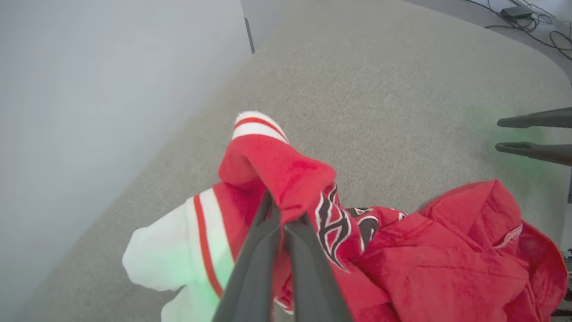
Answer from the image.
Input: Compared to the surface at (470,291), how much farther from the lens is the surface at (511,134)? Tell me briefly.
Output: The surface at (511,134) sits 11.5 centimetres further back.
Input: Does the surface at (470,216) appear closer to the camera than the pale wall at (89,89) in this picture?
Output: Yes.
Input: farther from camera: the surface at (397,260) or the surface at (87,68)? Tell me briefly.
Output: the surface at (87,68)
Input: the depth at the surface at (358,47)? Tell me briefly.
Output: Looks like 37.3 centimetres.
